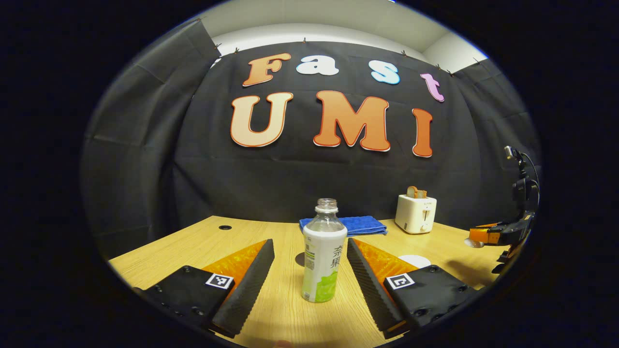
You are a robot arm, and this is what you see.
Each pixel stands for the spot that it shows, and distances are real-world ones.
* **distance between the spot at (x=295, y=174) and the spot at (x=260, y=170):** 16.9 cm.
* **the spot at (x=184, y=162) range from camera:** 68.7 cm.
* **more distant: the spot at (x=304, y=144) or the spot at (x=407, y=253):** The spot at (x=304, y=144).
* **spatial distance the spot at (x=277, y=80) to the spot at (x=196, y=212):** 99.6 cm.
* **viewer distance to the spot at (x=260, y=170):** 71.3 cm.
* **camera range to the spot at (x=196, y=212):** 70.5 cm.
